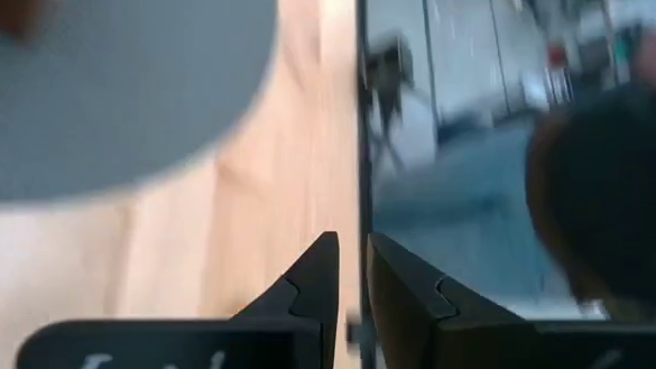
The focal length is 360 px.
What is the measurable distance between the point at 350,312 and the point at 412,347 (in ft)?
0.81

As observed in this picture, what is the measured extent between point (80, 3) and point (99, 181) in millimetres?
101

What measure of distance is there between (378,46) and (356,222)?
0.19m

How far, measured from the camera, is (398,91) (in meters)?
0.36

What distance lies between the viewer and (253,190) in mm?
260

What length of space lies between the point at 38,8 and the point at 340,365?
11.68 inches

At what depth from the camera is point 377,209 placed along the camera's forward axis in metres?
0.38

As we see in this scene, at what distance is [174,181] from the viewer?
217 mm

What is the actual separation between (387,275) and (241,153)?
195mm

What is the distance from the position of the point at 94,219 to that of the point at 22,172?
0.04m

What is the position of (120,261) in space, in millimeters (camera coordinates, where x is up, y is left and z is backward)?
(-40, 109, -187)

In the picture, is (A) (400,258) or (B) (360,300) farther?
(B) (360,300)

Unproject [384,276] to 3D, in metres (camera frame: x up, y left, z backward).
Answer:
(-0.022, -0.013, -0.087)

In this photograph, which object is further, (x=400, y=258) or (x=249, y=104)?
(x=249, y=104)

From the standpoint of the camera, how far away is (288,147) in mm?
294

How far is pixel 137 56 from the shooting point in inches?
8.50

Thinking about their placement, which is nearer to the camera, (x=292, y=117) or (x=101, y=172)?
(x=101, y=172)

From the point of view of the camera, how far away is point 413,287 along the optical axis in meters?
0.07

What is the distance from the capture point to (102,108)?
0.638 ft

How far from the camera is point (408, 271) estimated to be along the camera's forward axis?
78 mm

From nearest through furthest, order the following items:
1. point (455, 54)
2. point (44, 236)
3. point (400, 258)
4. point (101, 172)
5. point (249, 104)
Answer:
point (400, 258)
point (44, 236)
point (101, 172)
point (249, 104)
point (455, 54)

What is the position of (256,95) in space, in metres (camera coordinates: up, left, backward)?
(0.068, 0.056, -0.280)

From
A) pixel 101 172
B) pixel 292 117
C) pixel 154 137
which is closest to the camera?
pixel 101 172
